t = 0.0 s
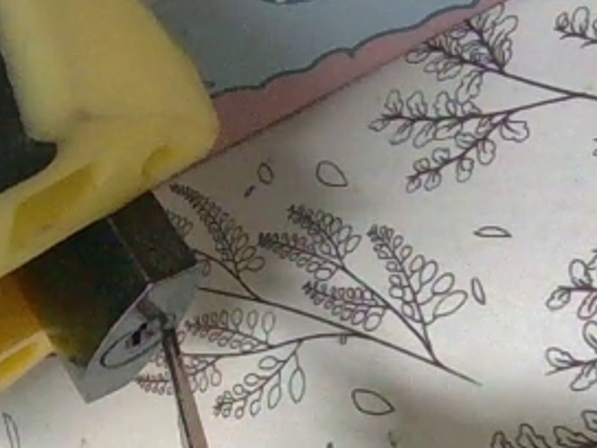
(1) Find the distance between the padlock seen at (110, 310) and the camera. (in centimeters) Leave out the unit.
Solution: 9.6
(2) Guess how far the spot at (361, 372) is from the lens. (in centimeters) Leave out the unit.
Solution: 11.8
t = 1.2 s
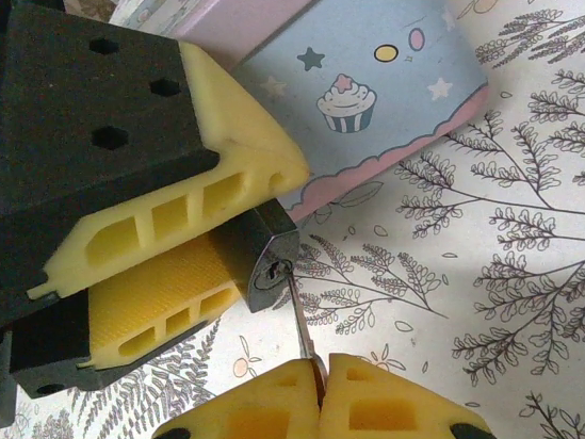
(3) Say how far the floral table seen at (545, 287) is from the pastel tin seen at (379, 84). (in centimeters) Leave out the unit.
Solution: 7.3
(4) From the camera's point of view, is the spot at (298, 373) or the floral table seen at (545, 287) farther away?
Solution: floral table seen at (545, 287)
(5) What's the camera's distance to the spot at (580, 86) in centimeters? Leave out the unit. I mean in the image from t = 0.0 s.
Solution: 11.6
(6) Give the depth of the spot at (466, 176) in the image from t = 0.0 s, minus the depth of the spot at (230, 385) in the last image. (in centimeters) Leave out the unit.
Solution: -5.3
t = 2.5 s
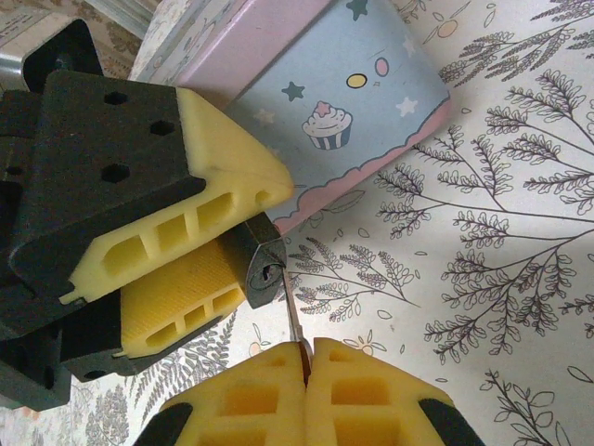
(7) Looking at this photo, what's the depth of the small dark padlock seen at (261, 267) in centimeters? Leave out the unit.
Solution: 10.2
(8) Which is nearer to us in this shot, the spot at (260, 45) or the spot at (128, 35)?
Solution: spot at (260, 45)
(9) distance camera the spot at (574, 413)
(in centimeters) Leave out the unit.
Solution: 9.3
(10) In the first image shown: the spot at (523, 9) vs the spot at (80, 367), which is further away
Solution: spot at (523, 9)
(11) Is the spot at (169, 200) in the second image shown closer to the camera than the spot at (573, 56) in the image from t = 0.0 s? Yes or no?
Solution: Yes.
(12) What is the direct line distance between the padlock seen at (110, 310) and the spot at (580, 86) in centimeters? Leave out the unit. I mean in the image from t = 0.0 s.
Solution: 6.8
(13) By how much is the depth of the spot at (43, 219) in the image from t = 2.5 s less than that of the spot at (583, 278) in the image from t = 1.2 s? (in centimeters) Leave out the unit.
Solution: 3.9
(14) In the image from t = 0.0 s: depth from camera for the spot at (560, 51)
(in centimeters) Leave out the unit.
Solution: 12.0
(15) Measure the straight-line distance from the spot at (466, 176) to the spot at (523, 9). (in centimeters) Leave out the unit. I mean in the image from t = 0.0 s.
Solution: 2.6
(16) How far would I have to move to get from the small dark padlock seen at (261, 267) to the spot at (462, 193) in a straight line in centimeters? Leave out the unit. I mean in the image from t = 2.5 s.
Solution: 8.1
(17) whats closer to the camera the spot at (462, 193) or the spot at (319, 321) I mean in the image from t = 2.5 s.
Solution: spot at (462, 193)
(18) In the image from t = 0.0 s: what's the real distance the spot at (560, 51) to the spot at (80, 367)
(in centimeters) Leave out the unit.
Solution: 7.6
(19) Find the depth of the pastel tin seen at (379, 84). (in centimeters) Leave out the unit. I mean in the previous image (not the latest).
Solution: 11.9
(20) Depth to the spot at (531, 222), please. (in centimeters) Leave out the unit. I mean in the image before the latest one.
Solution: 11.9
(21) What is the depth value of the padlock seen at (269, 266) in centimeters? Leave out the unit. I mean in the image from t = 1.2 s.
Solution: 10.0
